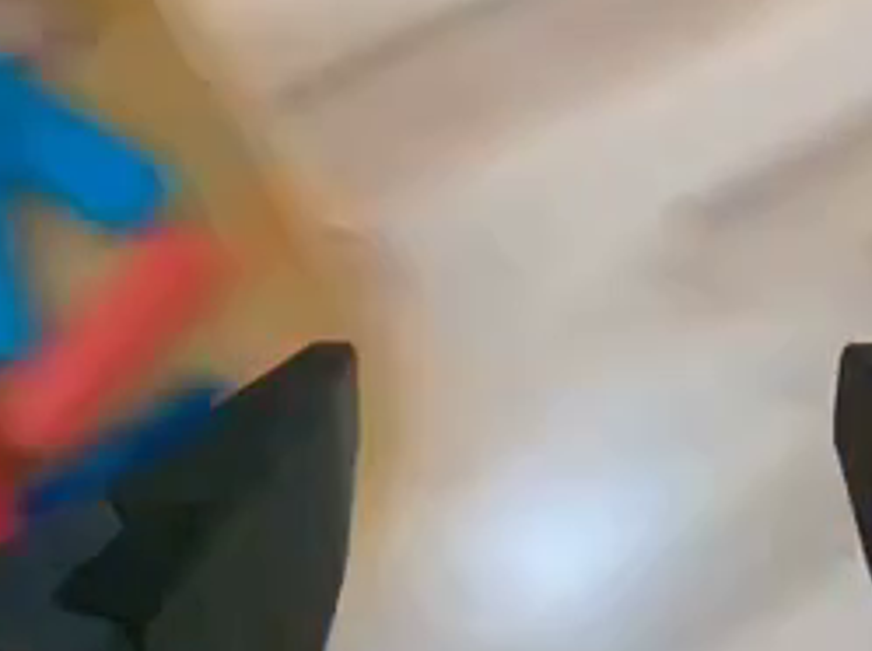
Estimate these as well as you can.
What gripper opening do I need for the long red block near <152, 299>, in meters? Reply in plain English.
The real width of the long red block near <152, 299> is roughly 0.029 m.

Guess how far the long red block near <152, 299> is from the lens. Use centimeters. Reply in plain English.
From the lens, the long red block near <152, 299> is about 33.3 cm away.

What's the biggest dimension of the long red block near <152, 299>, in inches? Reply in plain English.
The longest visible dimension of the long red block near <152, 299> is 3.2 in.

